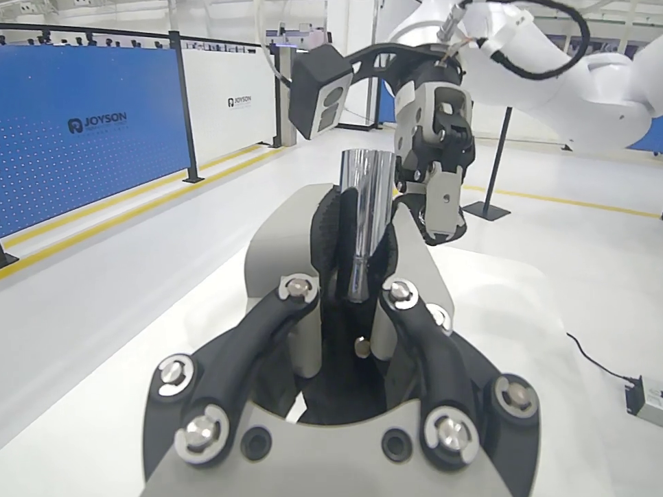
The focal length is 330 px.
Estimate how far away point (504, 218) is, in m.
2.427
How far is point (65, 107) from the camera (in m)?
1.830
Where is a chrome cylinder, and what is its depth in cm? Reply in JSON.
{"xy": [361, 216], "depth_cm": 10.4}
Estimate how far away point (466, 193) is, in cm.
288.2
